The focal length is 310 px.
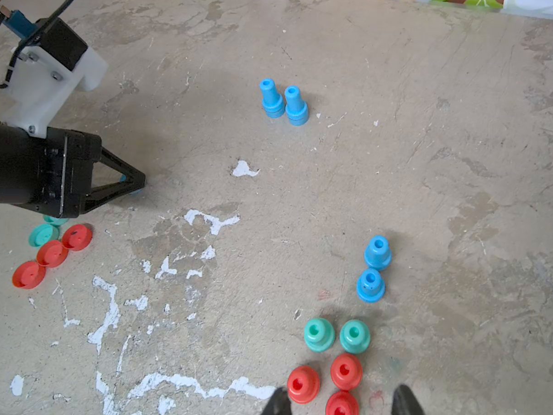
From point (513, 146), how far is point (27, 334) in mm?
525

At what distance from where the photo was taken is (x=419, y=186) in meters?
0.306

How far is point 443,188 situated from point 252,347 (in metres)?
0.238

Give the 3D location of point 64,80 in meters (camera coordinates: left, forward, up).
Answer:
(0.168, 0.303, 0.096)

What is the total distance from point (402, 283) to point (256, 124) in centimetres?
25.0

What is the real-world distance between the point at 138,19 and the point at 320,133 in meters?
0.376

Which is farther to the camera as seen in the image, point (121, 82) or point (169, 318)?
point (121, 82)

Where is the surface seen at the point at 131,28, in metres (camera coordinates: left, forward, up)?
(0.213, 0.550, 0.256)

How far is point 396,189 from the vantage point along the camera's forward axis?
0.312 meters

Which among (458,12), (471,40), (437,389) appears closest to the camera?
(437,389)

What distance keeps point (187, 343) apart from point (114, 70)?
39.1 cm

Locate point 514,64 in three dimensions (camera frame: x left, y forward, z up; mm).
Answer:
(-304, 350, 171)

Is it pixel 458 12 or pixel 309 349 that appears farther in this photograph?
pixel 458 12

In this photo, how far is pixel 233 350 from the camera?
0.281 metres

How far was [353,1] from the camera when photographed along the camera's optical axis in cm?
47.4

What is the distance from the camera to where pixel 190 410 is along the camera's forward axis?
0.882ft

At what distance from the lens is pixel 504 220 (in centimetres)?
26.7

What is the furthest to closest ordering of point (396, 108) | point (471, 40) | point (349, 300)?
point (471, 40)
point (396, 108)
point (349, 300)

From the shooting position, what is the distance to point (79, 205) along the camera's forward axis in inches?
11.53

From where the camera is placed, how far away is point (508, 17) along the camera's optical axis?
0.391m

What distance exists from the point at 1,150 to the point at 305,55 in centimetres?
33.2

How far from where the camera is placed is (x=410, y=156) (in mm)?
326

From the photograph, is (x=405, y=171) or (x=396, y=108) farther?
(x=396, y=108)
